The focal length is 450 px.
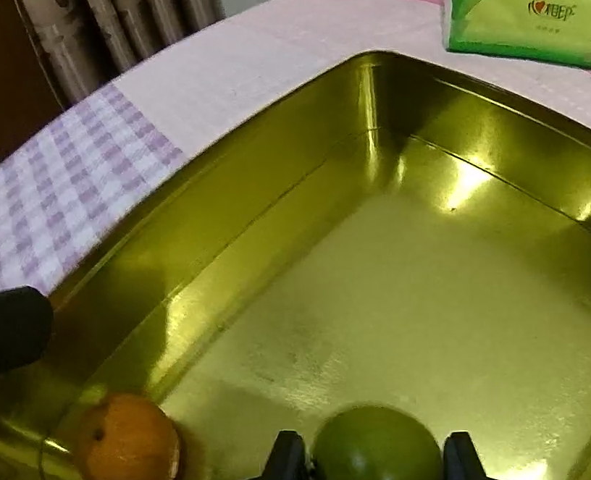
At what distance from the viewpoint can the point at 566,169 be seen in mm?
154

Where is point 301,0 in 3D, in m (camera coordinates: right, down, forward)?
(-0.004, -0.232, 0.386)

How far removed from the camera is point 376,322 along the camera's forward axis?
15.8cm

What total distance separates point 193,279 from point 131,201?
79 millimetres

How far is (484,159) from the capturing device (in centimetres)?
18.7

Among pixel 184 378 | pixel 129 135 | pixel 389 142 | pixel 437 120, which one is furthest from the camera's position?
pixel 129 135

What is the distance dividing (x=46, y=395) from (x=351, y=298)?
0.127 meters

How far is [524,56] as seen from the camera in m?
0.260

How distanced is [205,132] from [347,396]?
183 mm

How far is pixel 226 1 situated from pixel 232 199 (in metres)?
0.994

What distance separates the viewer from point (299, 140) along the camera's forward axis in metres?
0.196

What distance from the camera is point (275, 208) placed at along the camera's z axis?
0.666 ft

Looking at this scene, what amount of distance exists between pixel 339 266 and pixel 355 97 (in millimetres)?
84

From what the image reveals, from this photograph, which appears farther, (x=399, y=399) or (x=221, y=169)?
(x=221, y=169)

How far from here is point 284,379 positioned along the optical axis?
0.498ft

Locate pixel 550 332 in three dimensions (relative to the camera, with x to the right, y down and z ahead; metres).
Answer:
(0.091, 0.031, 0.139)

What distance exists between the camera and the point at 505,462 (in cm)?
11.6

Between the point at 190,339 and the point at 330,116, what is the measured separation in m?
0.115

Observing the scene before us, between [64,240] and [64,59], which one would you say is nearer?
[64,240]

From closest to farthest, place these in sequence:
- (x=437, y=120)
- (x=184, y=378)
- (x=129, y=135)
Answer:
1. (x=184, y=378)
2. (x=437, y=120)
3. (x=129, y=135)

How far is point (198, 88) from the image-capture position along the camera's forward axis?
0.996ft

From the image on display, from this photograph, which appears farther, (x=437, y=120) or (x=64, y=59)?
(x=64, y=59)

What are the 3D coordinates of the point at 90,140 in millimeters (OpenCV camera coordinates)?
(-151, -78, 300)
